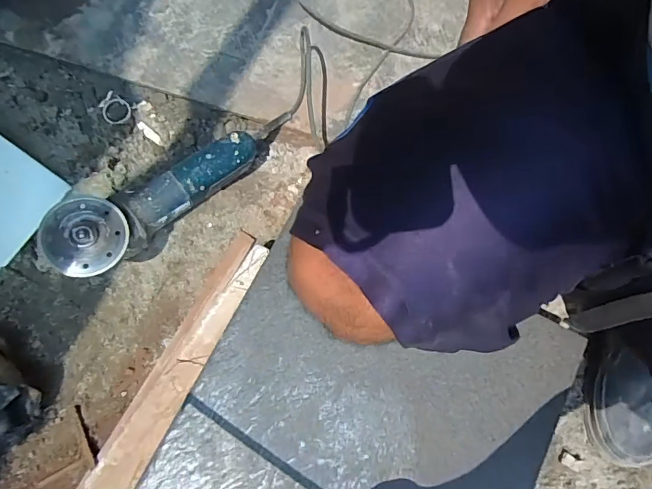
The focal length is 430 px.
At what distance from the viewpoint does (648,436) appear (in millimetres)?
557

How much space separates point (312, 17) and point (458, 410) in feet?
2.005

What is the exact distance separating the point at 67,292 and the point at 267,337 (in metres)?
0.302

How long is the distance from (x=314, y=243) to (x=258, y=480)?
1.271 ft

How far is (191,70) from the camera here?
662 mm

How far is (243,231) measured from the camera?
0.617 meters

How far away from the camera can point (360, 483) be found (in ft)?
1.591

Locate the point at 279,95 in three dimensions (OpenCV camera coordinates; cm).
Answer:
(-7.0, -22.3, 64.7)

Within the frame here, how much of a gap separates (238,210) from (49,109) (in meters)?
0.354

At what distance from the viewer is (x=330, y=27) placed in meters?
0.689

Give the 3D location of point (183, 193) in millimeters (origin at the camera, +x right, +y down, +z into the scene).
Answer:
(-185, -66, 564)

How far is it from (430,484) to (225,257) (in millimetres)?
385

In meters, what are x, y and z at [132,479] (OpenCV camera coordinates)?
(-0.220, 0.267, 0.490)

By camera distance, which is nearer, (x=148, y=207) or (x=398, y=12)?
(x=148, y=207)

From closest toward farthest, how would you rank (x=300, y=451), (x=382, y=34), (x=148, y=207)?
(x=300, y=451), (x=148, y=207), (x=382, y=34)

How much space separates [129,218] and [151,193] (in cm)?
4.4

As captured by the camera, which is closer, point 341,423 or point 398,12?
point 341,423

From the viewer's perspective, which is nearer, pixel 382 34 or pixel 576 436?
pixel 576 436

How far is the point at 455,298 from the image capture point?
209mm

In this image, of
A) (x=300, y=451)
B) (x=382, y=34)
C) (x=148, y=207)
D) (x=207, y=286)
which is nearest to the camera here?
(x=300, y=451)

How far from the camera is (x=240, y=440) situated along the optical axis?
49.5 cm

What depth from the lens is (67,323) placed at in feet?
1.955

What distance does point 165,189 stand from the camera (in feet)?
1.825
